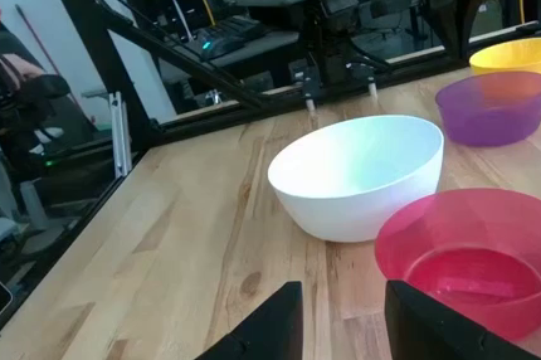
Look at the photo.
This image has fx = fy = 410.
Facing the lens head-on, would the purple bowl at column 492, row 105 be off to your right or left?
A: left
B: right
A

If I push the purple bowl at column 492, row 105 from its left side, will it move away from the centre or toward the centre of the photo?
A: away from the centre
B: toward the centre
A

